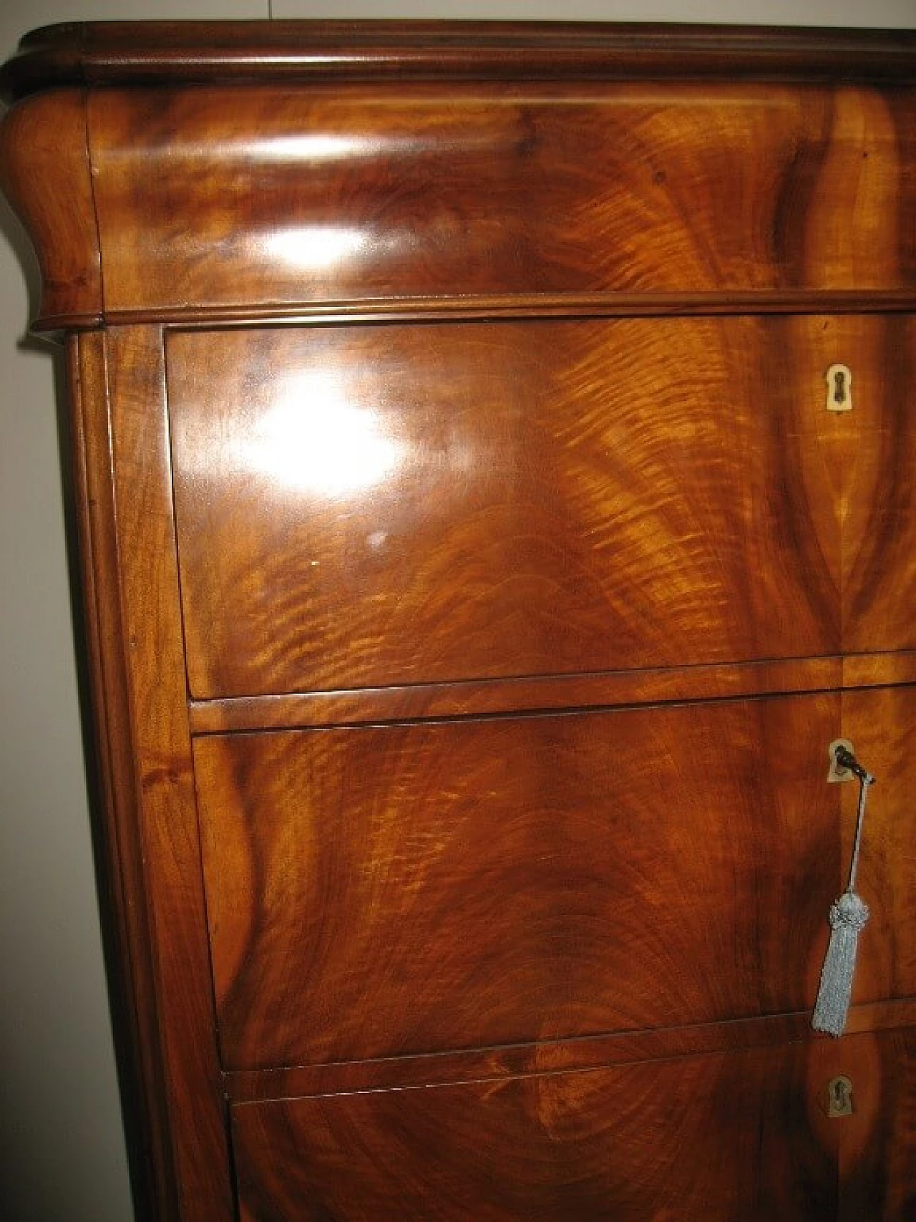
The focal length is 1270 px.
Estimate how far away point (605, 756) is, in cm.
70.3
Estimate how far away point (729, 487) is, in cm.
69.4
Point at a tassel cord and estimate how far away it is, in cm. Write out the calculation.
Location: (859, 829)
Edges: (850, 892), (866, 772)
Span in pixels = √((866 - 850)² + (892 - 772)²) = 121 px
Actual span ≈ 6.7 cm
Depth = focal length · actual span / span in pixels = 1270 · 6.7 / 121 = 70.3 cm
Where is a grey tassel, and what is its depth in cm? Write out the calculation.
Location: (843, 929)
Edges: (831, 1034), (853, 755)
Span in pixels = √((853 - 831)² + (1034 - 755)²) = 280 px
Actual span ≈ 15.6 cm
Depth = focal length · actual span / span in pixels = 1270 · 15.6 / 280 = 70.8 cm
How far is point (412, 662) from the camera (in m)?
0.68
